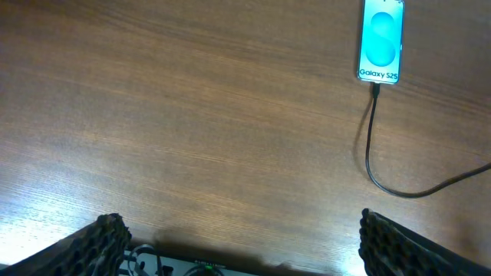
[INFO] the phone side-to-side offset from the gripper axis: right 22.4 cm
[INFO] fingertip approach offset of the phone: 36.4 cm
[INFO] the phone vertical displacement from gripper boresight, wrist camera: up 2.5 cm
